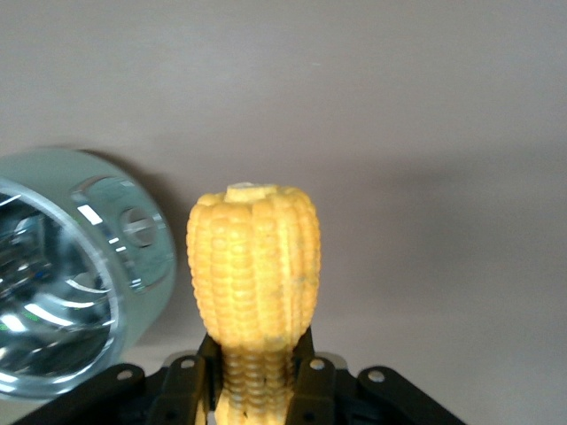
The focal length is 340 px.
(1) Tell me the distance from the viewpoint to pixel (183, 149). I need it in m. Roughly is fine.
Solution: Approximately 0.39 m.
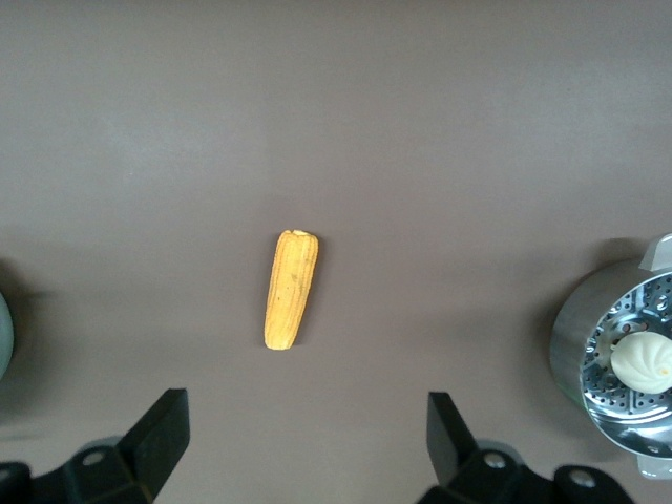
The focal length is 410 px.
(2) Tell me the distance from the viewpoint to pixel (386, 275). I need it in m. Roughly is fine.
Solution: Approximately 0.54 m.
